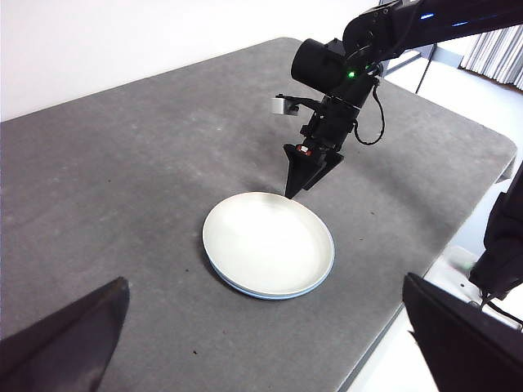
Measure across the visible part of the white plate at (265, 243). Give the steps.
Real size: about 20.7 cm
Edge pixels: (204, 221), (330, 271)
Size in the image = sqrt((330 - 204)^2 + (271 - 221)^2) = 136 px
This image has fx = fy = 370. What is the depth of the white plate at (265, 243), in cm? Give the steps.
Depth = focal length * real size / size in the image = 370 * 20.7 / 136 = 56.3 cm
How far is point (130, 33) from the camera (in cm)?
85.3
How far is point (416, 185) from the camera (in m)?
0.761
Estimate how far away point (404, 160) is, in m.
0.819
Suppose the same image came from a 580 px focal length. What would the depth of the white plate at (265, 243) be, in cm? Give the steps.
Depth = focal length * real size / size in the image = 580 * 20.7 / 136 = 88.3 cm
